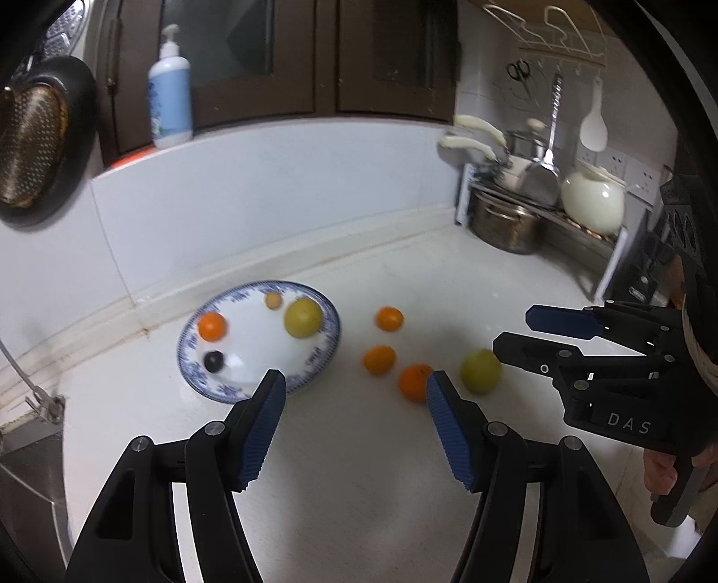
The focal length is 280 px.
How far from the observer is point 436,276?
18.44 inches

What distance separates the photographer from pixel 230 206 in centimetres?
35.1

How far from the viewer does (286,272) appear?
1.486ft

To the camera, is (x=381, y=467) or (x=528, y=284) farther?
(x=528, y=284)

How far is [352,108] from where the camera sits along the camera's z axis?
0.42 m

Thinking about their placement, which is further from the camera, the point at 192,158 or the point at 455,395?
the point at 192,158

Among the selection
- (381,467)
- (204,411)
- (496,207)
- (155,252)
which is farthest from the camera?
(496,207)

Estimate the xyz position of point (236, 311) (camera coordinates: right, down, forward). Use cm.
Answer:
(-17.4, 1.0, 37.7)

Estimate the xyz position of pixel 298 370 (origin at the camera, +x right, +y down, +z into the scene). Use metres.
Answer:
(-0.064, 0.073, 0.296)

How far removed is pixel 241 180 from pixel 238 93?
6.20 inches

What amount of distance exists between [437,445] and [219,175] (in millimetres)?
420

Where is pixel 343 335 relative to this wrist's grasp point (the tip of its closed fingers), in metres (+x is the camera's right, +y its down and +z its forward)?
(-0.015, 0.005, 0.222)

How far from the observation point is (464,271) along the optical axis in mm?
485

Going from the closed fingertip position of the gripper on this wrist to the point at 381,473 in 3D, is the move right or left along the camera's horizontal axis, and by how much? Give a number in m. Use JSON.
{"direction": "right", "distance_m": 0.023}

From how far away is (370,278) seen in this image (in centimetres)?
45.7

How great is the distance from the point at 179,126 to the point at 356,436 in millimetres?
427

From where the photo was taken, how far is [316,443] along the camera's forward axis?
0.24m

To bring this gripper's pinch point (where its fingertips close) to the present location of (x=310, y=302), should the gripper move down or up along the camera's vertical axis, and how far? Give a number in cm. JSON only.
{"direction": "up", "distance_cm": 3.7}

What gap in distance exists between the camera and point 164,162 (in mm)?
256

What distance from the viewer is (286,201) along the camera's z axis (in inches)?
15.76

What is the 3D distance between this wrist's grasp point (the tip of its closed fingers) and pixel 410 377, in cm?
15.2

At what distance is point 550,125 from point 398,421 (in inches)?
26.16

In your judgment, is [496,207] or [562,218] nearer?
[562,218]

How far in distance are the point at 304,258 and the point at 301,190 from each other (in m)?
0.12

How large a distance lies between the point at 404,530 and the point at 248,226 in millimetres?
427

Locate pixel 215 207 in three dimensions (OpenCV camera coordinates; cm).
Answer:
(-19.9, -13.7, 33.8)

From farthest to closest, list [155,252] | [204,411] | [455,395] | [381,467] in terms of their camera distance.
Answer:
[155,252] → [204,411] → [381,467] → [455,395]
